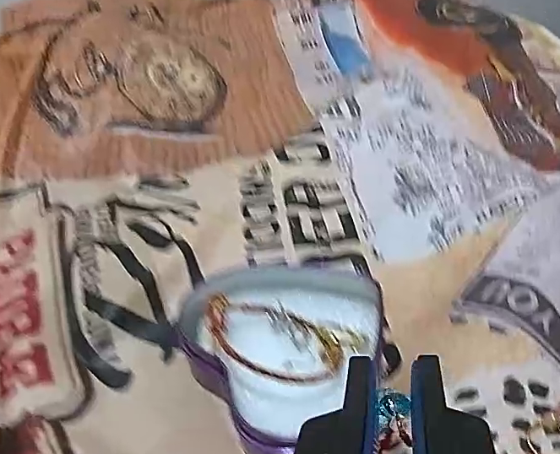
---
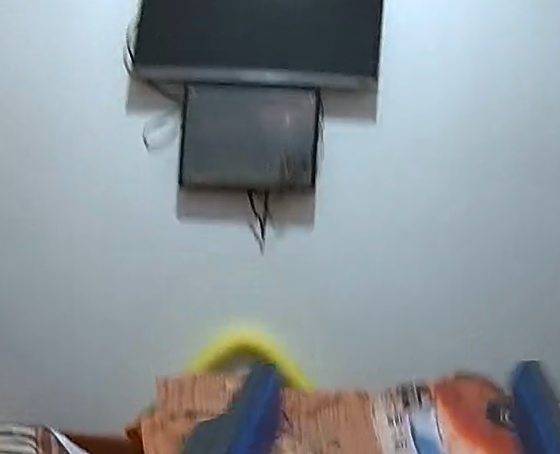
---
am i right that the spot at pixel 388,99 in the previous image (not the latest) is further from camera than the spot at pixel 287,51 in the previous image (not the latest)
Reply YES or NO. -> NO
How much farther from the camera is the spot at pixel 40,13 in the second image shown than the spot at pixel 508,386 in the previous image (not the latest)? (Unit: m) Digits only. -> 1.30
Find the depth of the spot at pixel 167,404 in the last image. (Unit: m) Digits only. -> 0.83
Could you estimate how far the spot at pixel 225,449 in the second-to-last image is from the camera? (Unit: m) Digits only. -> 0.23
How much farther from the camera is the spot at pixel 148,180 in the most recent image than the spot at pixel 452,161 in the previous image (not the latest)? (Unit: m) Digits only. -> 1.18
